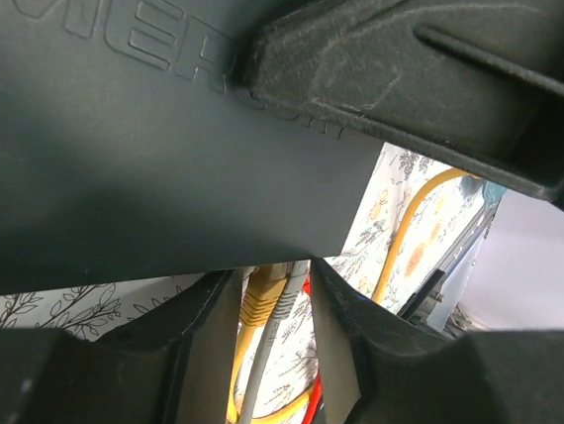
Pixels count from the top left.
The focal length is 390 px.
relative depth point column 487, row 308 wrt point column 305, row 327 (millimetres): 438
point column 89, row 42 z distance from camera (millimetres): 61
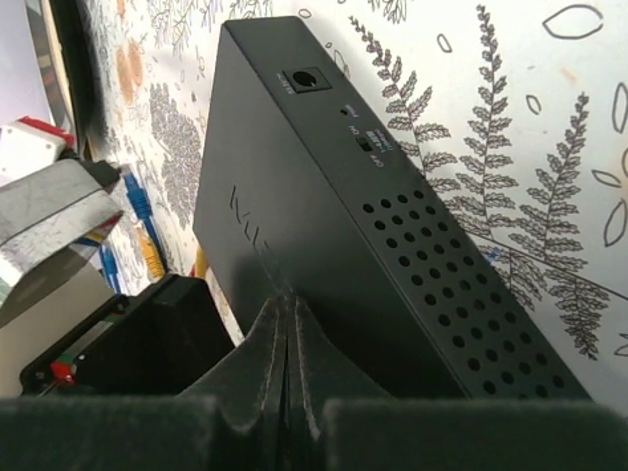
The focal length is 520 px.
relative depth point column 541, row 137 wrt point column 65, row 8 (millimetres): -335
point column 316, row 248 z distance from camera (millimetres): 132
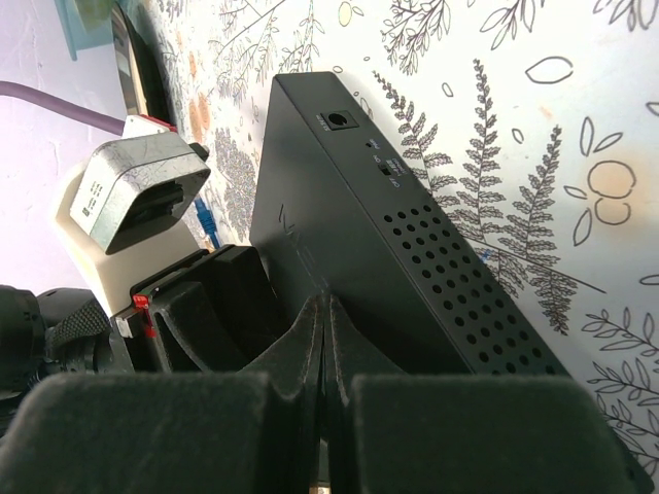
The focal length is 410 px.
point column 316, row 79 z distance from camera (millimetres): 148
